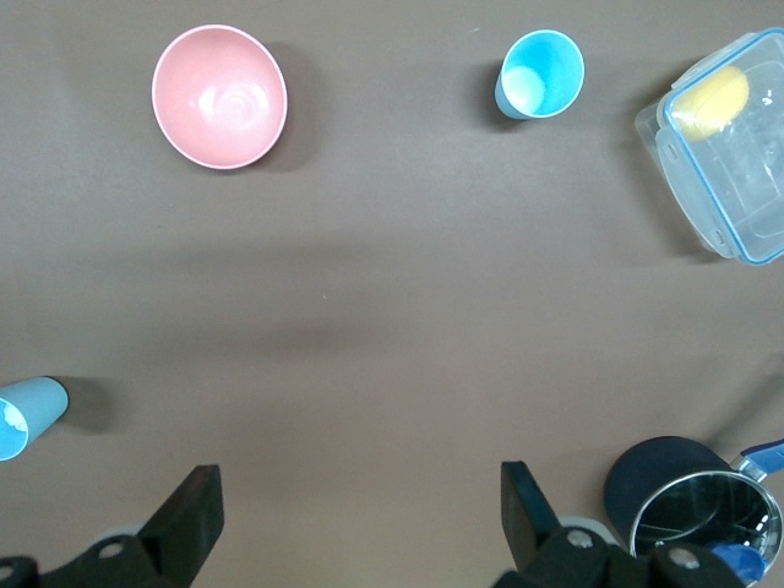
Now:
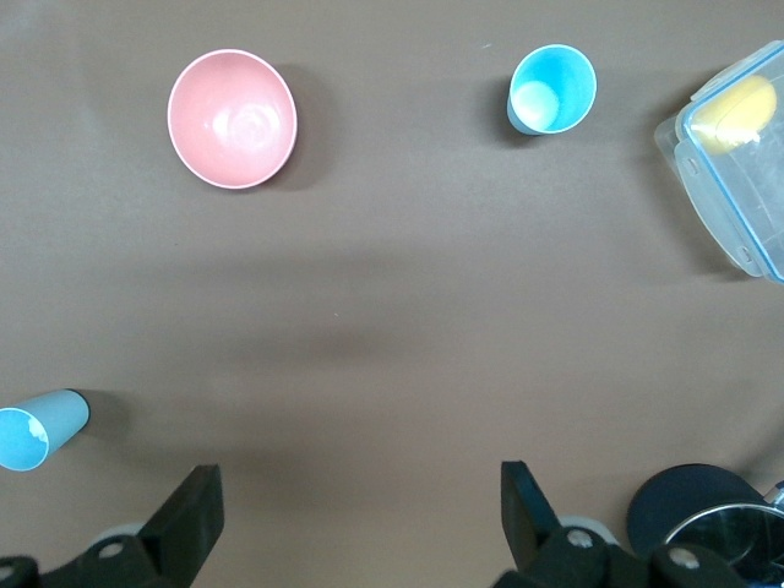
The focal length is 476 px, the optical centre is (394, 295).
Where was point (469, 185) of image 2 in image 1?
[457, 168]
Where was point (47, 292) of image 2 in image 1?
[20, 275]
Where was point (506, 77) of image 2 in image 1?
[494, 62]
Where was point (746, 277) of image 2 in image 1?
[719, 258]
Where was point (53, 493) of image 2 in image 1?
[30, 483]
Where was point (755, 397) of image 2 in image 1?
[722, 372]
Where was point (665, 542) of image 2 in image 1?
[641, 510]
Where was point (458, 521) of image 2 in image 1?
[444, 497]
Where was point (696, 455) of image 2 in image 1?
[668, 428]
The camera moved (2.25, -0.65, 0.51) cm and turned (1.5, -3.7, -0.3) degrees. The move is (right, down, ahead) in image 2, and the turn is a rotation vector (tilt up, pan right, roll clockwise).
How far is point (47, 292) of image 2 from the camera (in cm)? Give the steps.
In image 1: (20, 275)
Lens distortion: small
Corrected for the turn = (20, 275) rotated by (-1.5, 3.7, 0.3) degrees = (68, 286)
Disparity in x = 68 - 47 = 21 px
Pixels from centre = 68 - 394 = -326 px
Depth = (focal length · move right - pixels from centre · move ahead) / disparity = (476 · 2.25 - (-326) · 0.51) / 21 = (1071 - (-166.26)) / 21 = 1237.26 / 21 = 58.9 cm
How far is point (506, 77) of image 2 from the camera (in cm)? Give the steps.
In image 1: (494, 62)
Lens distortion: small
Corrected for the turn = (494, 62) rotated by (-1.5, 3.7, 0.3) degrees = (526, 74)
Disparity in x = 526 - 506 = 20 px
Pixels from centre = 526 - 394 = 132 px
Depth = (focal length · move right - pixels from centre · move ahead) / disparity = (476 · 2.25 - 132 · 0.51) / 20 = (1071 - 67.32) / 20 = 1003.68 / 20 = 50.2 cm
